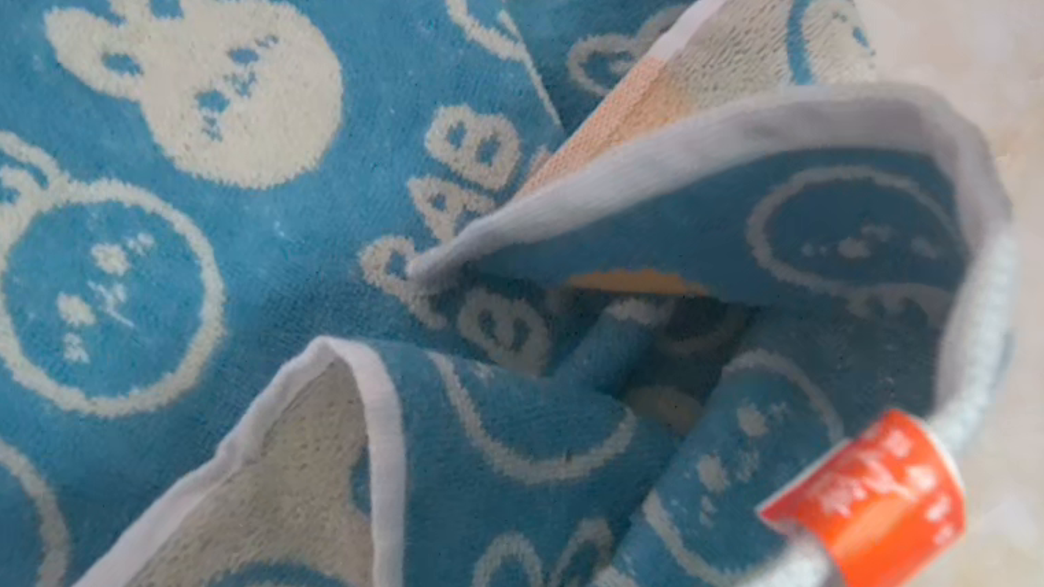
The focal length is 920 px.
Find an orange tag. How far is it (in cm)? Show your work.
Location: (875, 499)
Edge pixels: (825, 548), (947, 458)
Size in pixels = sqrt((947 - 825)**2 + (548 - 458)**2) = 152 px
Actual size ~ 1.6 cm
Depth = focal length * actual size / size in pixels = 920 * 1.6 / 152 = 9.7 cm
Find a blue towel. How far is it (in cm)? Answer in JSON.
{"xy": [309, 294], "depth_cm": 21.0}
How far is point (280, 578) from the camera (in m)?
0.178
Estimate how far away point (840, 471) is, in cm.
9.4
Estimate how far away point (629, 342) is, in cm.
21.5
